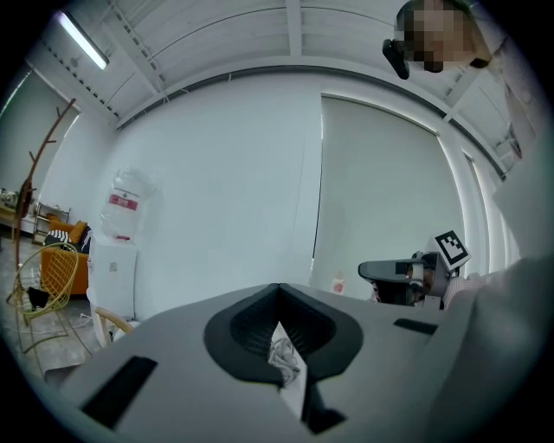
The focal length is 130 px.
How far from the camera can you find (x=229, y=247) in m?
0.577

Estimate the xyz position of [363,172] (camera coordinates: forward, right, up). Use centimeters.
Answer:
(75.8, 58.3, 33.3)

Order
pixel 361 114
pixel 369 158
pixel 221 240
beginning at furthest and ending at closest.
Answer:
pixel 361 114 → pixel 369 158 → pixel 221 240

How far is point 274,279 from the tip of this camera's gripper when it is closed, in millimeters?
457

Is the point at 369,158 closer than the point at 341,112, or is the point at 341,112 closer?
the point at 369,158

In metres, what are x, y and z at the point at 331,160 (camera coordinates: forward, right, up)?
(0.800, 0.369, 0.416)

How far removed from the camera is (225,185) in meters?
0.653

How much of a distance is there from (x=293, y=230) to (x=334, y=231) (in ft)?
0.945

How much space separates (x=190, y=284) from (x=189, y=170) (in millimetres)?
674

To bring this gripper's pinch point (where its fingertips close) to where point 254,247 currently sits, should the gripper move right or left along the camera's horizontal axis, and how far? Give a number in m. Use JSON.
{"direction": "left", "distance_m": 0.111}

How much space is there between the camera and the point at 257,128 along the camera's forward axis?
727 millimetres

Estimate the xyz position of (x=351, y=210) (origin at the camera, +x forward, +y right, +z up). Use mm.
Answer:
(714, 436, 66)

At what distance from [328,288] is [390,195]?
28.40 inches

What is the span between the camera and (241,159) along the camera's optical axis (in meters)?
0.680

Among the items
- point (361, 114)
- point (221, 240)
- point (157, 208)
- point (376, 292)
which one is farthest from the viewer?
point (361, 114)

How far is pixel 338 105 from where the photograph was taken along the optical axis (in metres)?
0.924

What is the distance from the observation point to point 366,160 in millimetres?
775

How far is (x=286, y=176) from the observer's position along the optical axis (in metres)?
0.626

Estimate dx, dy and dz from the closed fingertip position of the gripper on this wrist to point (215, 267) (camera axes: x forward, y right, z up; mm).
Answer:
(453, -295, -163)

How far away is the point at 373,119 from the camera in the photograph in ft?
2.812

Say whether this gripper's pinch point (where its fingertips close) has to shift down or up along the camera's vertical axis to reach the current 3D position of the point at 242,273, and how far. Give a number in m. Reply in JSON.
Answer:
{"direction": "down", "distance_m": 0.177}

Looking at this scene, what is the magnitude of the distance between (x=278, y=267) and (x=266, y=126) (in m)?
0.825

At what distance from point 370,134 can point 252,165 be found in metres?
1.000

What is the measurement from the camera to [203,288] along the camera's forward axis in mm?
545

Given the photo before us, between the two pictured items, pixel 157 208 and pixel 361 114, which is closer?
pixel 157 208

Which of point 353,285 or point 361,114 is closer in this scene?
point 353,285

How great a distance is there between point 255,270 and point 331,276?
1.336 feet
